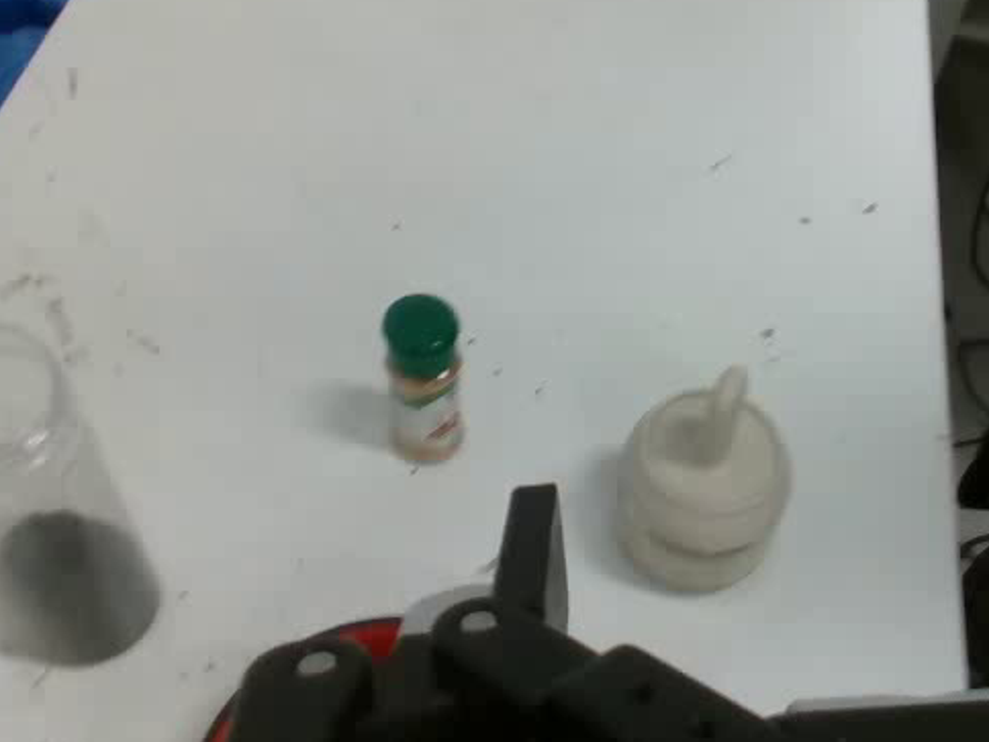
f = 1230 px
Operator: To grasp the small spice bottle, what opening width is needed? Give it in meters. Digits only.
Robot: 0.032
Operator: how far away is the small spice bottle at 421,330 from the jar at 68,581
Give it in meters. Digits only.
Robot: 0.180
